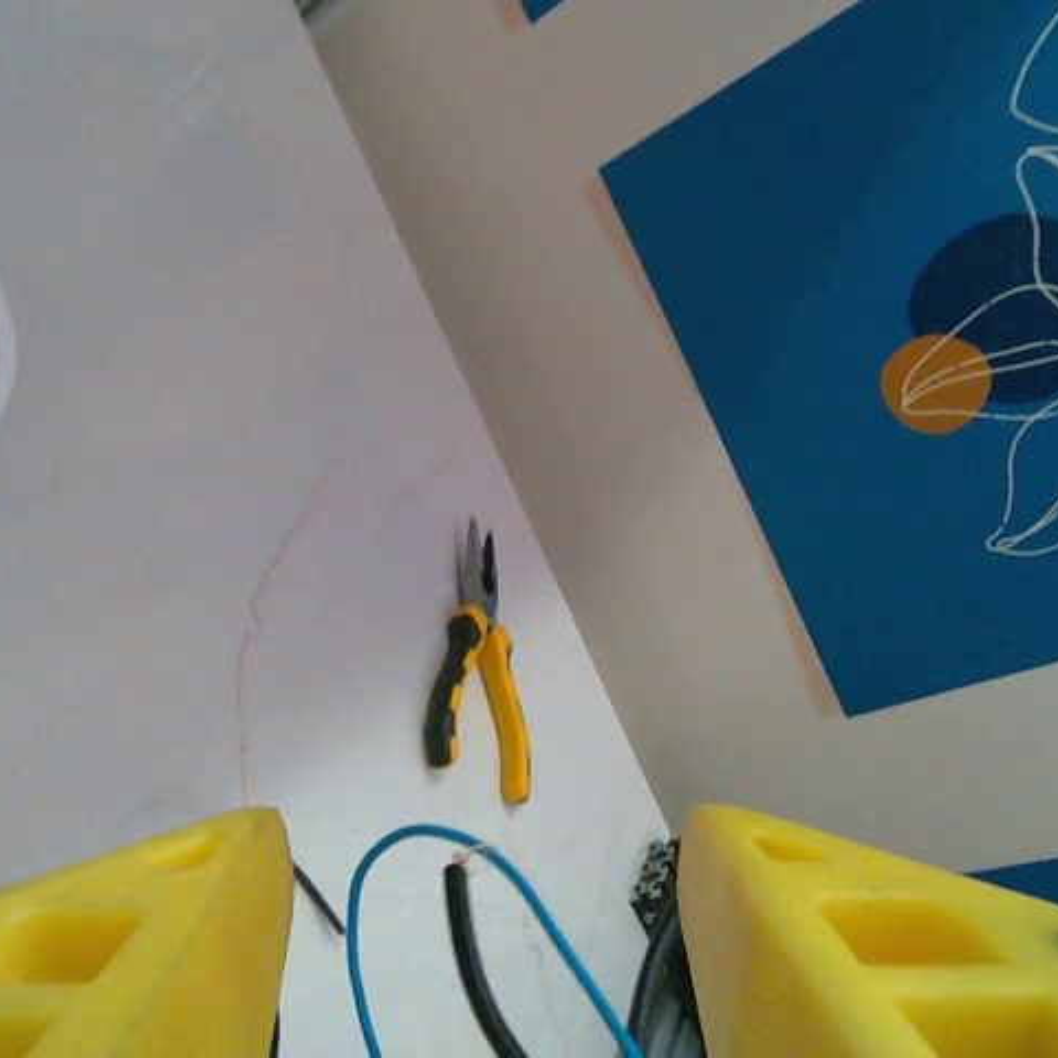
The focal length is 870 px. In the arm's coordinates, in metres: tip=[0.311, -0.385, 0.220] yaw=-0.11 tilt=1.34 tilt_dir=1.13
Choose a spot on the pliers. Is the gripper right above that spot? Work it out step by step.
Pliers: at (481, 644)
Going straight down, the gripper lands: left of the image
Error right in the image ≈ 0.233 m
Error up in the image ≈ 0.220 m
Image right, in the arm's axes = (cos(yaw), sin(yaw)) = (cos(-0.11), sin(-0.11)) = (0.994, -0.110)
Image up, in the arm's axes = (-sin(yaw), cos(yaw)) = (0.110, 0.994)
Move = error right × image right + error up × image up = 0.233 × (0.994, -0.110) + 0.220 × (0.110, 0.994) = (0.256, 0.193) m
New position = tip + move = (0.311, -0.385) + (0.256, 0.193) = (0.567, -0.192) m
Length of the move = √(0.256² + 0.193²) = 0.321 m
Lined up (within 0.02 m)? 0.321 ≥ 0.02, so no
